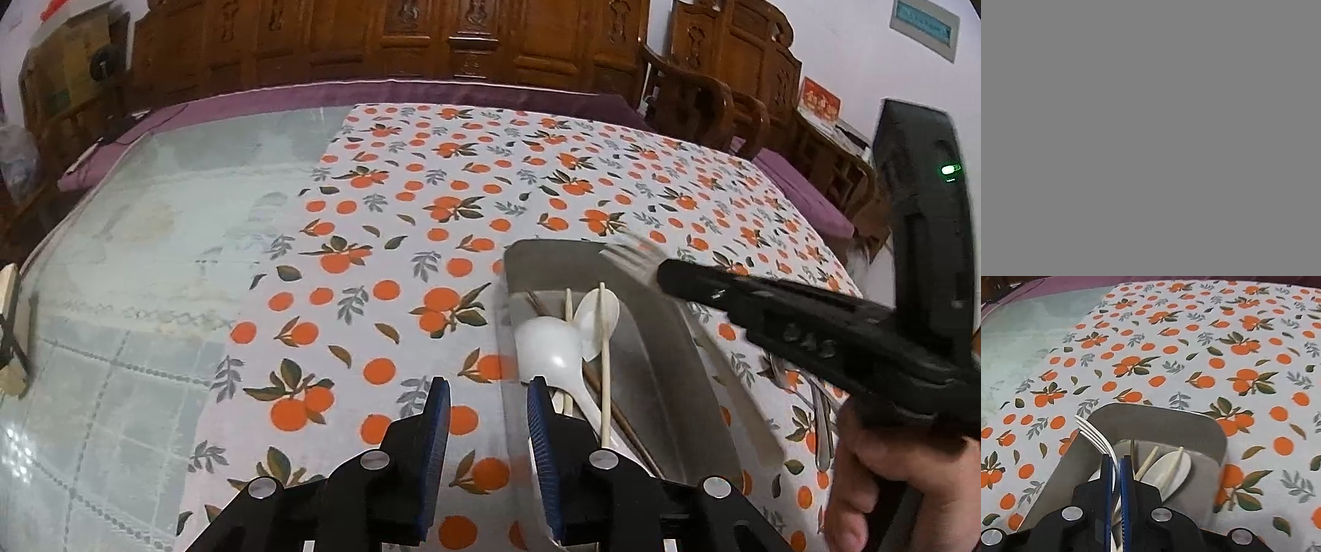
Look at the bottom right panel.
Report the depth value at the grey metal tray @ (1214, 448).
8.4 in

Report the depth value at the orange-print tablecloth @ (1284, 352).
12.3 in

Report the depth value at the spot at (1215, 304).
17.2 in

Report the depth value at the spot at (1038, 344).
18.8 in

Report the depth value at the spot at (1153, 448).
9.7 in

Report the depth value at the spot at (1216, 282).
19.8 in

